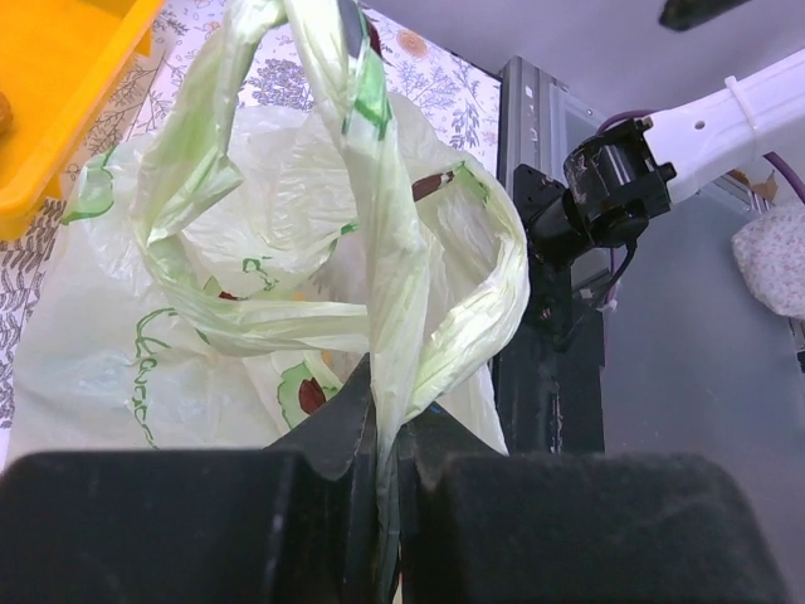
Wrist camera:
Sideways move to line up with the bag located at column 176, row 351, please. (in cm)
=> 10.9 cm to the left.
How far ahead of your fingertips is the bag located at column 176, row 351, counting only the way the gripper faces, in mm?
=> Roughly 60 mm.
